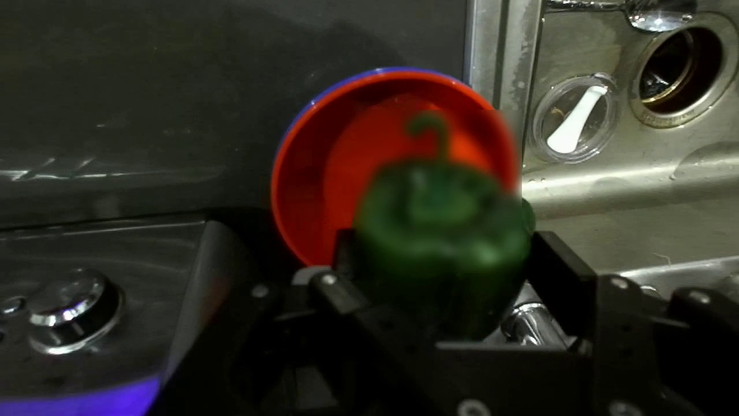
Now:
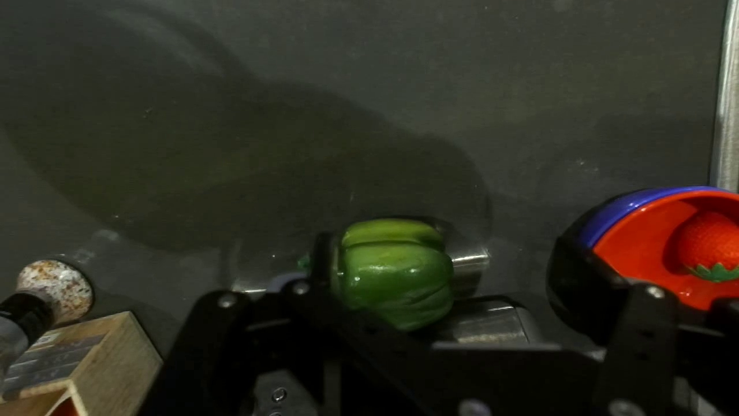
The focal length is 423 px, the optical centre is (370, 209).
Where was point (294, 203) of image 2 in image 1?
out of view
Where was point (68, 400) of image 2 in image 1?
out of view
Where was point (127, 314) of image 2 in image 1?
out of view
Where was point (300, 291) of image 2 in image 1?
on the gripper
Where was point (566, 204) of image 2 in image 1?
[290, 92]
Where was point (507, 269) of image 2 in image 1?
[225, 177]
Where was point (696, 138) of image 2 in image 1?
[448, 16]
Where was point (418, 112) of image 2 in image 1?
out of view
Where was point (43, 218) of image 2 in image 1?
out of view
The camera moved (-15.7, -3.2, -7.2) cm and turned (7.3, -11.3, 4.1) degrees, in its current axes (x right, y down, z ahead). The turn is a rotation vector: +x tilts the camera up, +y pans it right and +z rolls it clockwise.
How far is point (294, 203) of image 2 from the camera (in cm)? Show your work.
Match in image 1: out of view, so can't triangulate
Depth by eye ≈ 34.6 cm
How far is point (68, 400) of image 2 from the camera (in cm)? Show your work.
Match in image 1: out of view, so can't triangulate
Depth by eye ≈ 35.9 cm
